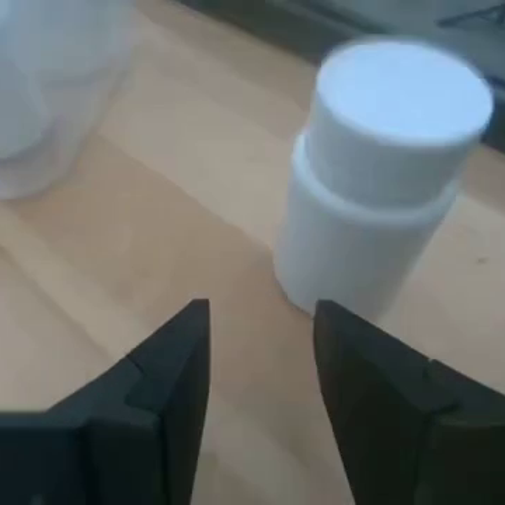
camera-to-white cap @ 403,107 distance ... 9.7 cm
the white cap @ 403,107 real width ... 3.4 cm
